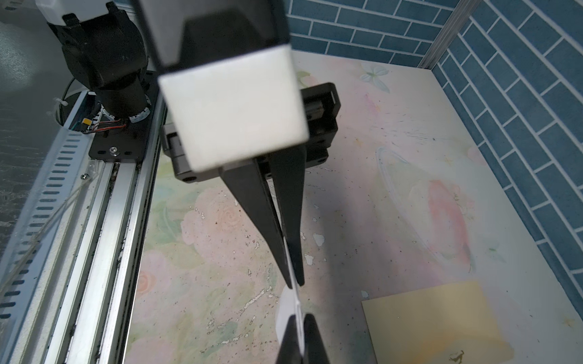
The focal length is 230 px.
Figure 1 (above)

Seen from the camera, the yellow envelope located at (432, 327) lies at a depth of 12.8 inches.
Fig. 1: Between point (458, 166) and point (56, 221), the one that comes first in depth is point (56, 221).
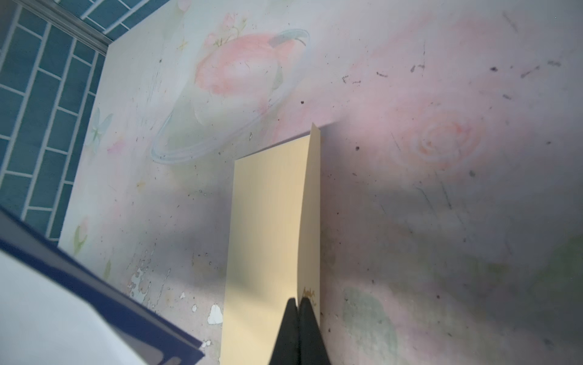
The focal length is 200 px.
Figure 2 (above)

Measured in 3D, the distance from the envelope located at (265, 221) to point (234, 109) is 5.5 inches.
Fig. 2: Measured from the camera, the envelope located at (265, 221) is 7.4 inches away.
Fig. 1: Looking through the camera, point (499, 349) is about 12.8 inches away.
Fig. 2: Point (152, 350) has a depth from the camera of 4.3 inches.
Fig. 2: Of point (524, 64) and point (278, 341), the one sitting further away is point (524, 64).
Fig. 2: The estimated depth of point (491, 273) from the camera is 4.6 inches.
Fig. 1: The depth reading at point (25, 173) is 13.0 inches.
